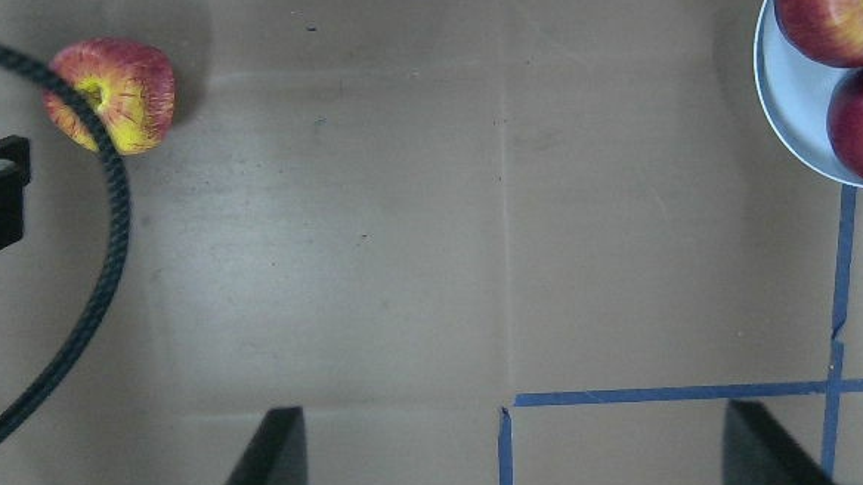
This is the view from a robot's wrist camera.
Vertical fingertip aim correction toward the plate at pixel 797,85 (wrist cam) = Up
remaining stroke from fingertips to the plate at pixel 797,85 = 28.6 cm
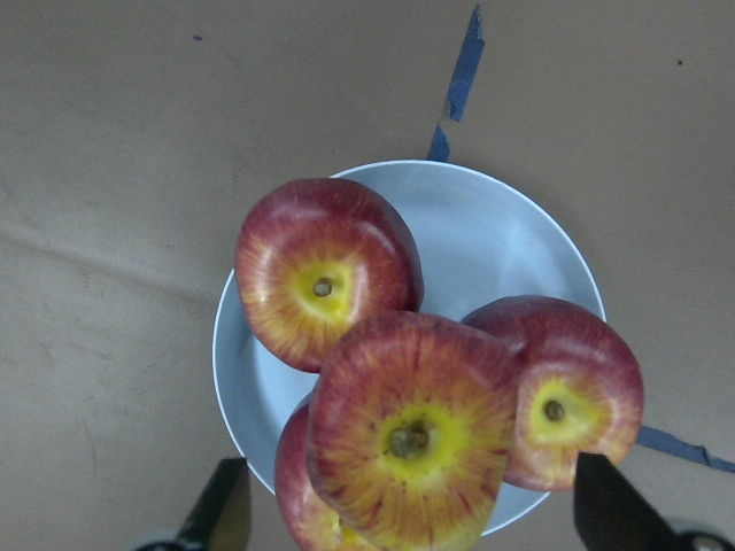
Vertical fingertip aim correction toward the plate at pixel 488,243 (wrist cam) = Up
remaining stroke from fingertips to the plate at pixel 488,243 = 9.6 cm
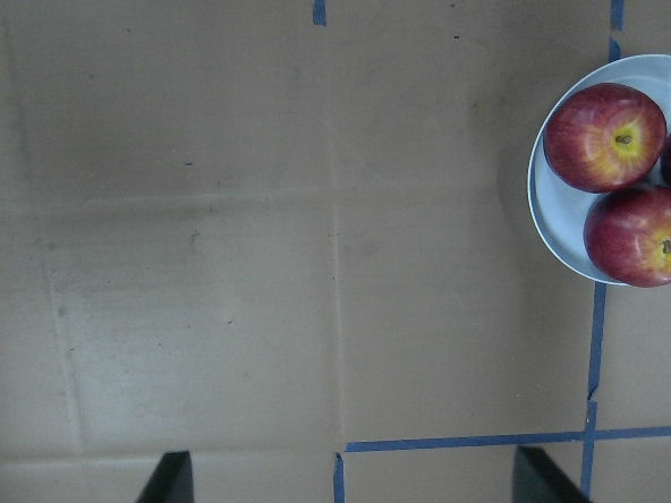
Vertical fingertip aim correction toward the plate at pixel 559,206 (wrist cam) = Up
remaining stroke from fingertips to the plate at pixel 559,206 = 28.6 cm
